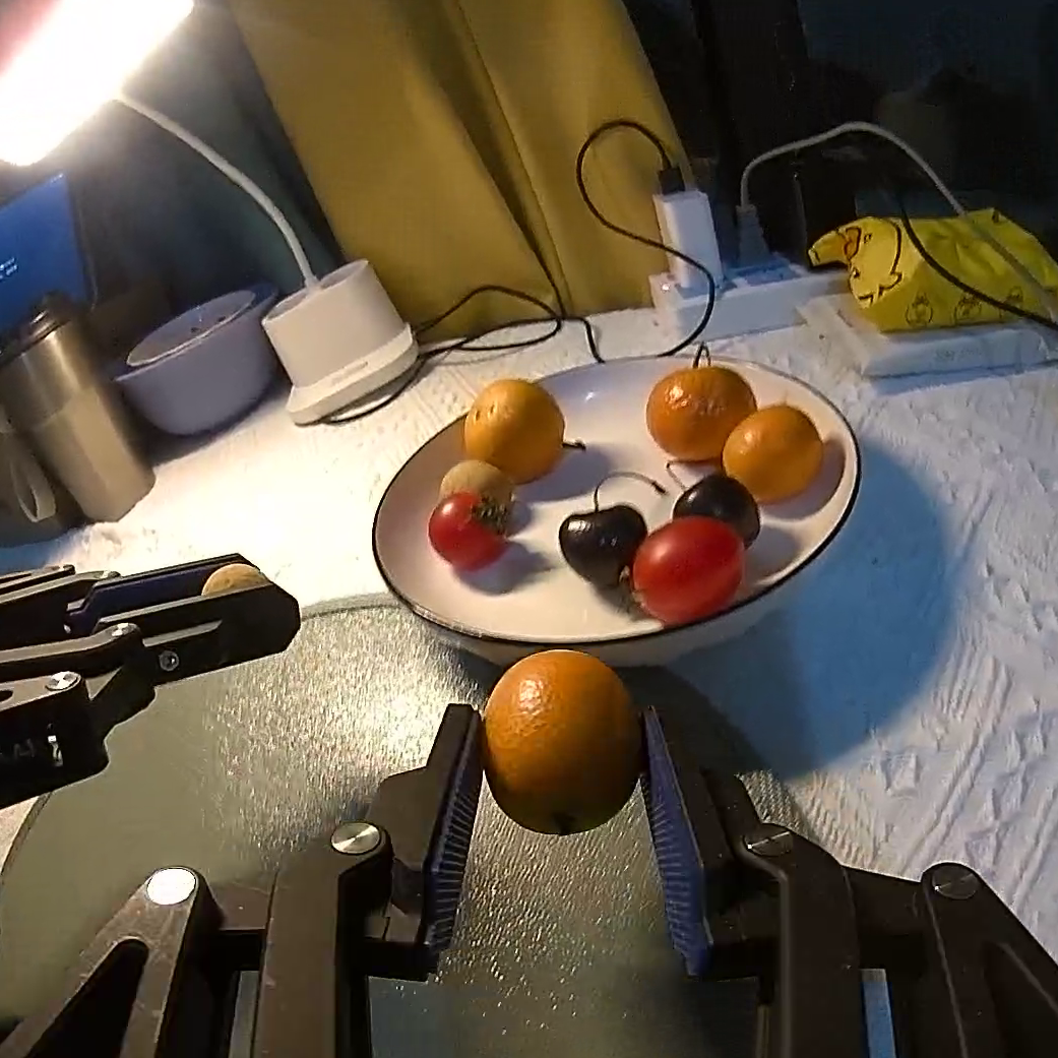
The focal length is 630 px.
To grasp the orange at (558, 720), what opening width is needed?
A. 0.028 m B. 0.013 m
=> A
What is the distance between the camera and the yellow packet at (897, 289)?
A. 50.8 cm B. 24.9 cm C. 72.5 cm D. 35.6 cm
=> B
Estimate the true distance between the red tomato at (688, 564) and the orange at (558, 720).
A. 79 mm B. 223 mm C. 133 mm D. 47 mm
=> A
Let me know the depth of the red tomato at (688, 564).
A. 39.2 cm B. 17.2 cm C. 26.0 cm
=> B
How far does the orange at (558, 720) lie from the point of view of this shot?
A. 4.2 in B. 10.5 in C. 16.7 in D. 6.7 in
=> A
